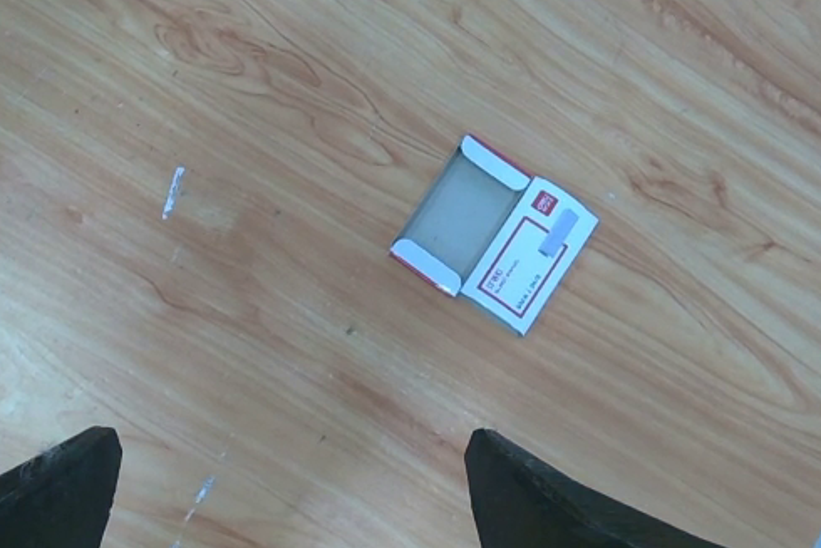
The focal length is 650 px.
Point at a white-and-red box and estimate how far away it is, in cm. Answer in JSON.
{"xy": [496, 233], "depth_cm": 31.7}
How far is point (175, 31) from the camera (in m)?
0.312
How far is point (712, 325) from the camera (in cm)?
33.4
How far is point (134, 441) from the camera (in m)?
0.311
